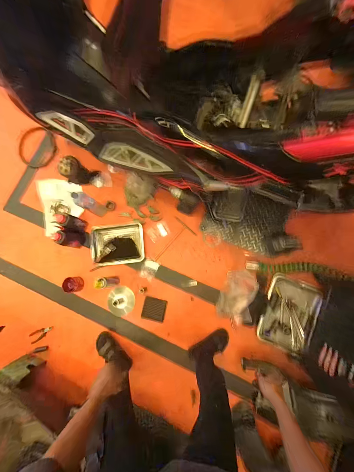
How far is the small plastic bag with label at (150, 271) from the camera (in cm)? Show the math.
Edge pixels: (153, 260), (144, 278)
Physical size across the view: about 12.4 cm
Size in the image = sqrt((153 - 144)^2 + (278 - 260)^2) = 20 px
Focal length: about 190 px
Depth = focal length * physical size / size in the image = 190 * 12.4 / 20 = 117.8 cm
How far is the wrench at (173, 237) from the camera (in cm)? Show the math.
Edge pixels: (154, 260), (196, 233)
Physical size across the view: about 32.3 cm
Size in the image = sqrt((196 - 154)^2 + (260 - 233)^2) = 50 px
Depth = focal length * physical size / size in the image = 190 * 32.3 / 50 = 122.7 cm
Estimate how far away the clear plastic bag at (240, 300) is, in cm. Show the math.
Edge pixels: (249, 271), (224, 316)
Physical size across the view: about 30.0 cm
Size in the image = sqrt((249 - 224)^2 + (316 - 271)^2) = 51 px
Depth = focal length * physical size / size in the image = 190 * 30.0 / 51 = 111.8 cm
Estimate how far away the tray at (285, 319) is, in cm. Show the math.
Edge pixels: (301, 281), (277, 347)
Physical size across the view: about 40.6 cm
Size in the image = sqrt((301 - 277)^2 + (347 - 281)^2) = 70 px
Depth = focal length * physical size / size in the image = 190 * 40.6 / 70 = 110.2 cm
